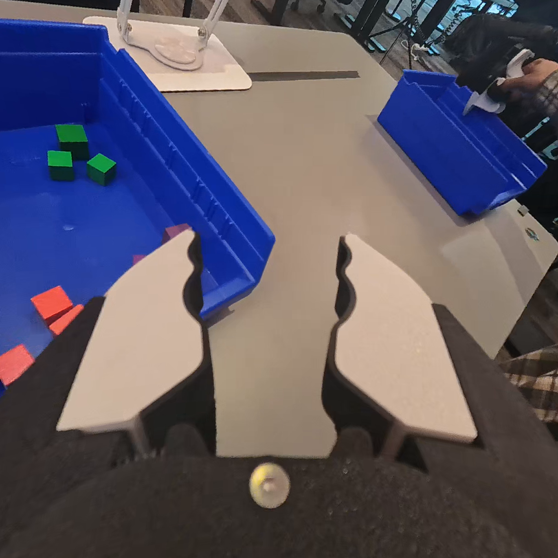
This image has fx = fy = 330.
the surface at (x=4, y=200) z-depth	291 mm
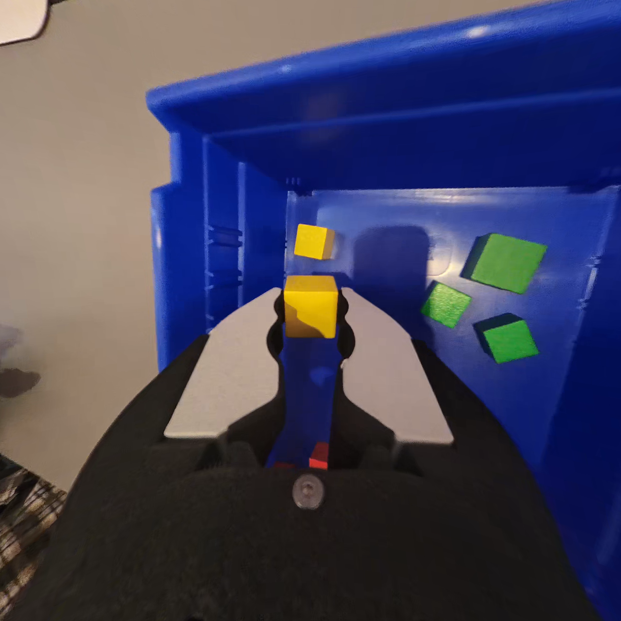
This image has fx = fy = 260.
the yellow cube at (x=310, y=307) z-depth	121 mm
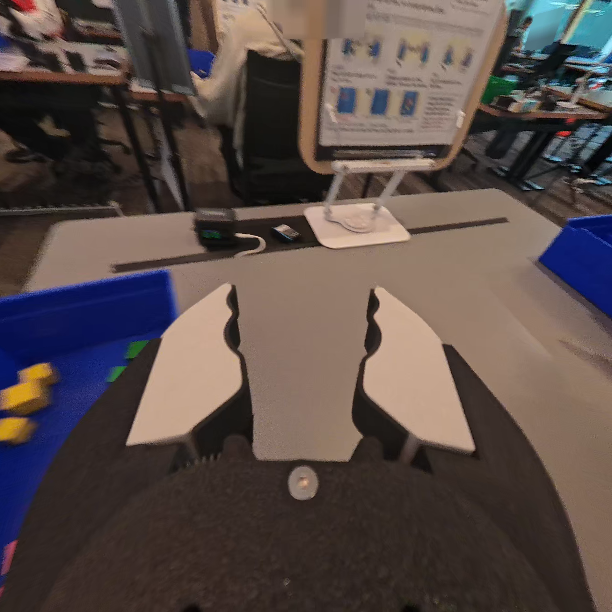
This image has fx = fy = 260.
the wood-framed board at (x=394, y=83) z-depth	398 mm
